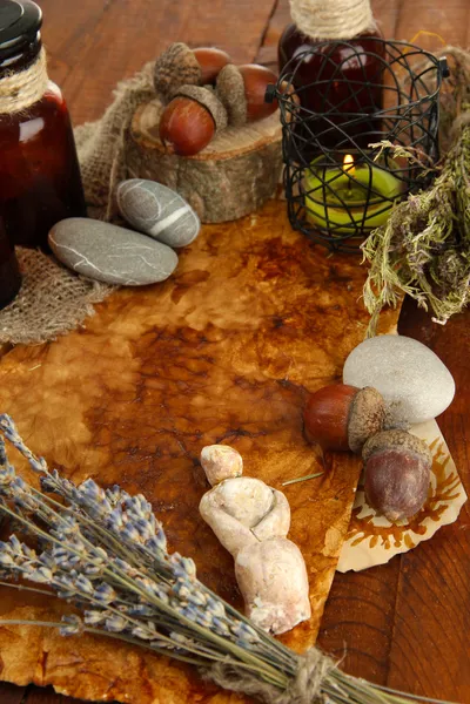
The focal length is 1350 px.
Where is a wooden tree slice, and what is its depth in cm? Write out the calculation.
Position in the image: (213, 167)
Edges: (126, 149), (279, 177)
Span in pixels = √((279 − 126)² + (177 − 149)²) = 156 px
Physical span ≈ 6.3 cm
Distance = focal length × physical span / span in pixels = 1350 × 6.3 / 156 = 54.5 cm
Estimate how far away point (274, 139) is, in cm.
54.8
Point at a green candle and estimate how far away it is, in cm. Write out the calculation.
Position in the image: (350, 195)
Edges: (306, 197), (402, 190)
Span in pixels = √((402 − 306)² + (197 − 190)²) = 96 px
Physical span ≈ 3.9 cm
Distance = focal length × physical span / span in pixels = 1350 × 3.9 / 96 = 54.8 cm
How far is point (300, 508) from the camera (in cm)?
44.6
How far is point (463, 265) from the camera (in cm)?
48.2
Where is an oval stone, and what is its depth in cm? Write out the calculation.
Position in the image: (111, 252)
Edges: (49, 236), (174, 269)
Span in pixels = √((174 − 49)² + (269 − 236)²) = 129 px
Physical span ≈ 5.0 cm
Distance = focal length × physical span / span in pixels = 1350 × 5.0 / 129 = 52.3 cm
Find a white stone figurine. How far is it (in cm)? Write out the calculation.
Position in the image: (255, 541)
Edges: (215, 445), (293, 625)
Span in pixels = √((293 − 215)² + (625 − 445)²) = 196 px
Physical span ≈ 6.2 cm
Distance = focal length × physical span / span in pixels = 1350 × 6.2 / 196 = 42.7 cm
